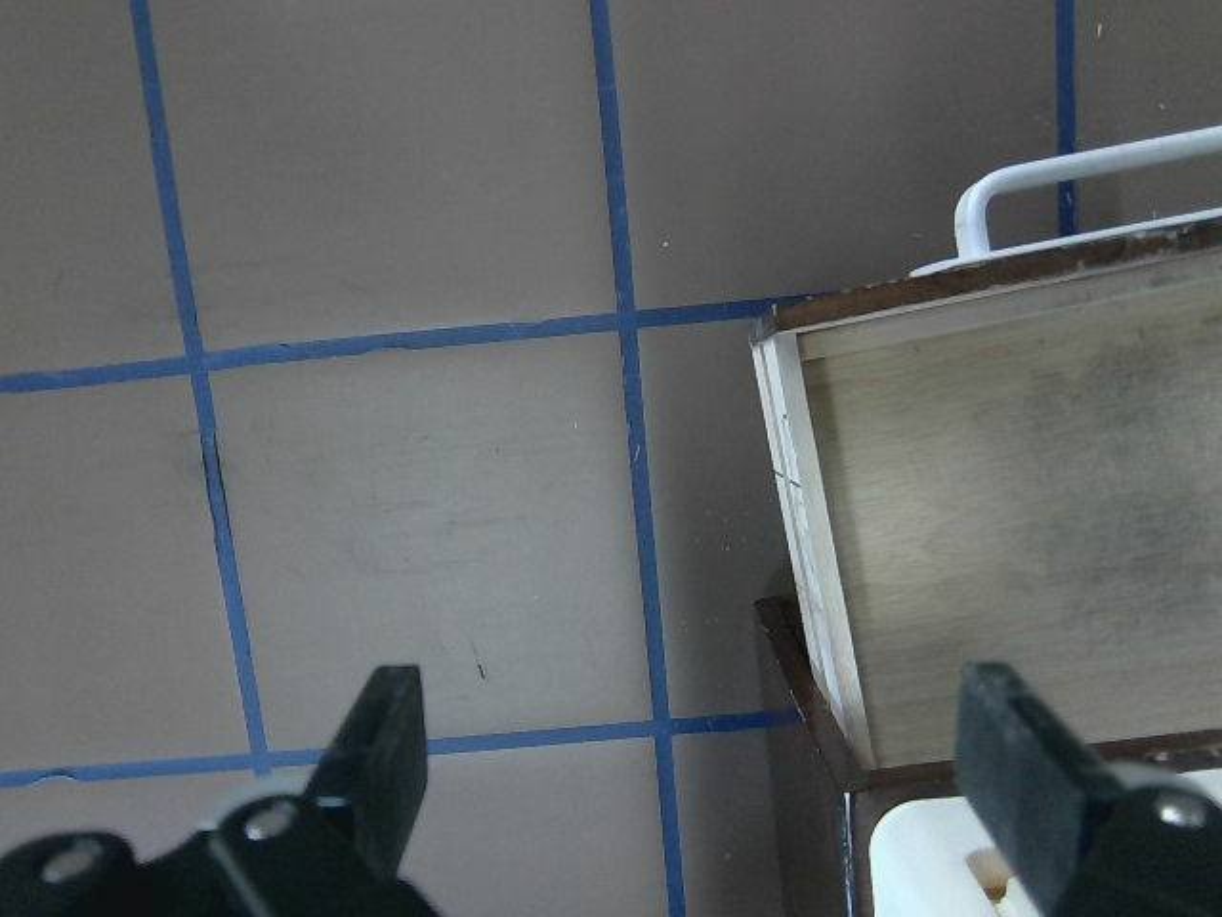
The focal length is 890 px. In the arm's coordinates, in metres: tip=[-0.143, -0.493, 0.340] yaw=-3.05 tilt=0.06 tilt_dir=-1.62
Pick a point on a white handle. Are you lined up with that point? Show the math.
White handle: at (1190, 144)
Going straight down, the gripper lands at: (656, 437)
Error right in the image ~ 0.198 m
Error up in the image ~ 0.125 m
Image right, in the arm's axes = (cos(yaw), sin(yaw)) = (cos(-3.05), sin(-3.05)) = (-0.996, -0.091)
Image up, in the arm's axes = (-sin(yaw), cos(yaw)) = (0.091, -0.996)
Move = error right * image right + error up * image up = 0.198 * (-0.996, -0.091) + 0.125 * (0.091, -0.996) = (-0.186, -0.143) m
Goal = tip + move = (-0.143, -0.493) + (-0.186, -0.143) = (-0.329, -0.636) m
Length of the move = sqrt((-0.186)**2 + (-0.143)**2) = 0.235 m
Lined up (within 0.02 m)? 0.235 >= 0.02, so no
